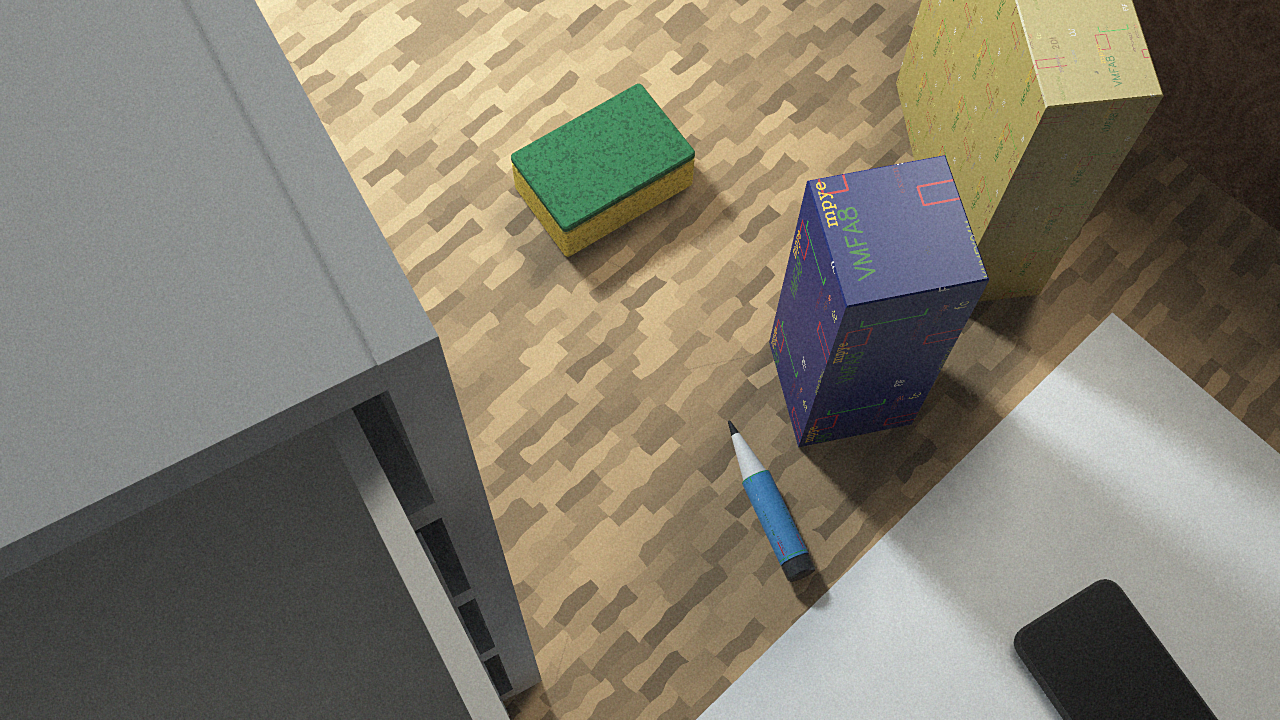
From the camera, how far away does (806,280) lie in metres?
0.72

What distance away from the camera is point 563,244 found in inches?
33.90

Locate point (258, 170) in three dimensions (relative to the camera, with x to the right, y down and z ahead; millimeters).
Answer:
(-99, -49, 361)

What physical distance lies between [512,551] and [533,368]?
0.377ft

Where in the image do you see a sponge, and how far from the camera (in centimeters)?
(603,169), 85.6 centimeters

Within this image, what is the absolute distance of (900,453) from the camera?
82.6 centimetres

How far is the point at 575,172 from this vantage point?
85.5cm

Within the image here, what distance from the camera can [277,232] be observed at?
13.95 inches

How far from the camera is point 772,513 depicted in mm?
792

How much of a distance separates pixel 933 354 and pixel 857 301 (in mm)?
100

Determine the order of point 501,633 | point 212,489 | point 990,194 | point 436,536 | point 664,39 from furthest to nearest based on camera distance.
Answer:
1. point 664,39
2. point 990,194
3. point 501,633
4. point 436,536
5. point 212,489

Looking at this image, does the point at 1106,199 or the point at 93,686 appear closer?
the point at 93,686

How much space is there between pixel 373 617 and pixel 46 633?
9.9cm

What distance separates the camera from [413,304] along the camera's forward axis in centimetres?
34.6

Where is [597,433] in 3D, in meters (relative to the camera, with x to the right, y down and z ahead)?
(-0.025, 0.044, 0.829)

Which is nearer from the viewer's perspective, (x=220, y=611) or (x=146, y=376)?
(x=146, y=376)

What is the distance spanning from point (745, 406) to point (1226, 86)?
15.50 inches

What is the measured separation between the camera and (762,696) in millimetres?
767
